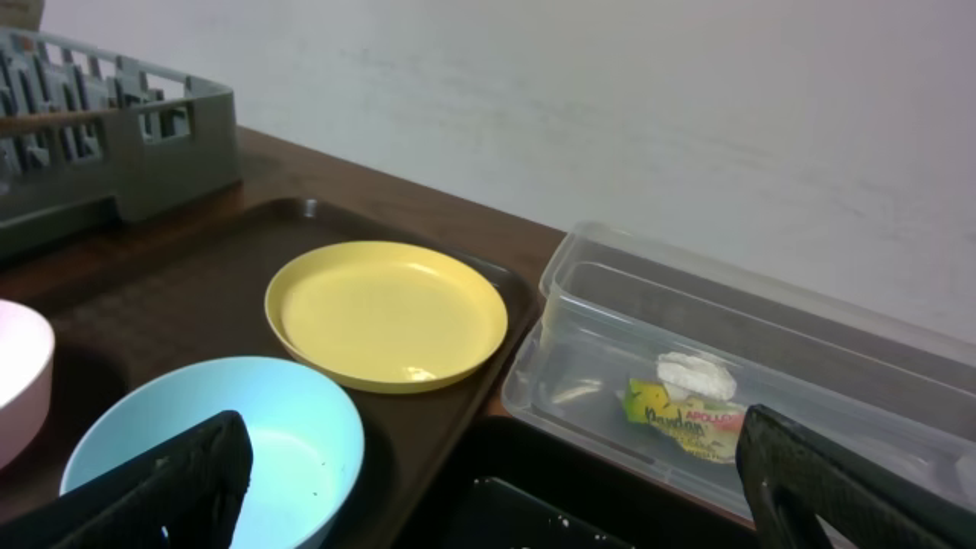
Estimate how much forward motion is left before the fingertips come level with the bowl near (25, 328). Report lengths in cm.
15.2 cm
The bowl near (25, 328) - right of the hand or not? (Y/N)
N
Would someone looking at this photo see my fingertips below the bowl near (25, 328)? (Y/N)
Y
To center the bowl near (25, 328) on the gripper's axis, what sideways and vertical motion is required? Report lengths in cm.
left: 24.5 cm; down: 6.5 cm
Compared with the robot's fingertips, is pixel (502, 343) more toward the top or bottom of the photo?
top
